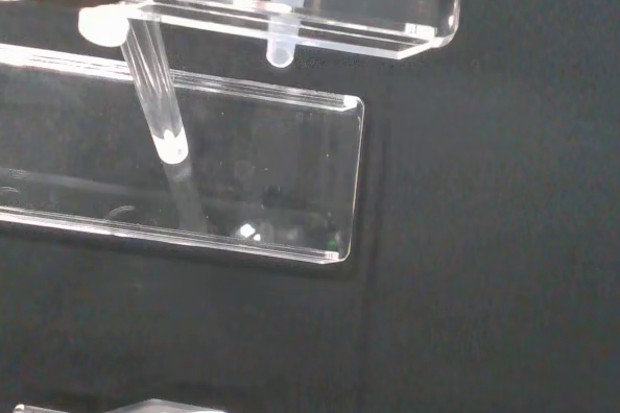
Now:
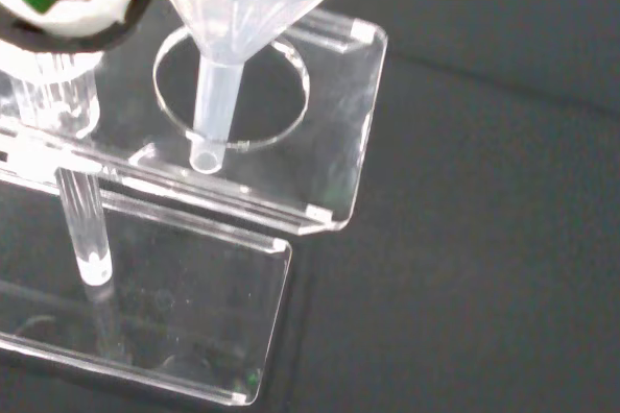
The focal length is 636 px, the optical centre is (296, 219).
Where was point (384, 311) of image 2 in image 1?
[467, 156]
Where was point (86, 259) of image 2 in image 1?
[161, 136]
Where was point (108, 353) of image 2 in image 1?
[194, 226]
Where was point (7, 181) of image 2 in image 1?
[68, 71]
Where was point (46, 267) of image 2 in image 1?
[123, 151]
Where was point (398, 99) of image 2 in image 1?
out of view
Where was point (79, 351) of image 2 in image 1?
[170, 228]
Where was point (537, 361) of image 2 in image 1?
out of view
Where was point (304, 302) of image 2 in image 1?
[382, 157]
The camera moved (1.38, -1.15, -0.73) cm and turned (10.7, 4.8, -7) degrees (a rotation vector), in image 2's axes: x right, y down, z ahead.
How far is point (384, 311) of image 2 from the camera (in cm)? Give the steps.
Same point in image 1: (467, 156)
Lens distortion: small
Corrected for the turn = (467, 156) rotated by (-10.7, -4.8, 7) degrees = (410, 293)
Parallax in x = 410 - 384 = 26 px
Pixels from centre = 410 - 296 = 114 px
Depth = (focal length × move right - pixels from centre × move ahead) / parallax = (636 × 1.38 - 114 × (-0.73)) / 26 = (877.68 - (-83.22)) / 26 = 960.9 / 26 = 37.0 cm
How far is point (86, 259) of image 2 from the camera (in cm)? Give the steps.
Same point in image 1: (161, 136)
Lens distortion: small
Corrected for the turn = (161, 136) rotated by (-10.7, -4.8, 7) degrees = (110, 235)
Parallax in x = 110 - 86 = 24 px
Pixels from centre = 110 - 296 = -186 px
Depth = (focal length × move right - pixels from centre × move ahead) / parallax = (636 × 1.38 - (-186) × (-0.73)) / 24 = (877.68 - 135.78) / 24 = 741.9 / 24 = 30.9 cm
